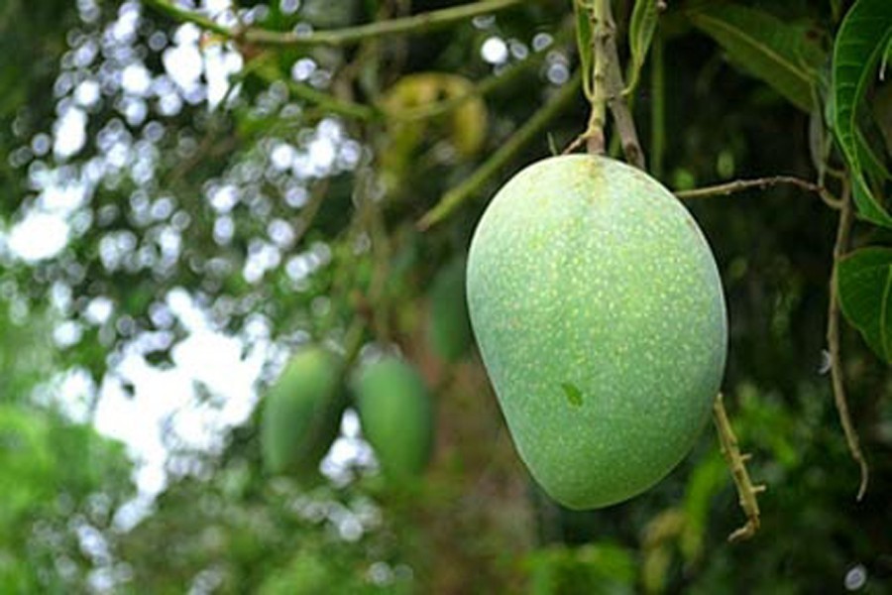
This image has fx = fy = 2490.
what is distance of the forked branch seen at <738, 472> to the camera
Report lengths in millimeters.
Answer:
About 967 millimeters
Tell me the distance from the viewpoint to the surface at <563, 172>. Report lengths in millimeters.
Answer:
About 943 millimeters
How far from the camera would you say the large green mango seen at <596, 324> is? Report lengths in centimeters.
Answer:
About 91.4 centimeters
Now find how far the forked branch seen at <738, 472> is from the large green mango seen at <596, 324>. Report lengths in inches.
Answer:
About 3.9 inches
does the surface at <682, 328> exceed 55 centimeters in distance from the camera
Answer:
Yes
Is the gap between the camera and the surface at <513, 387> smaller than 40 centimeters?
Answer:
No
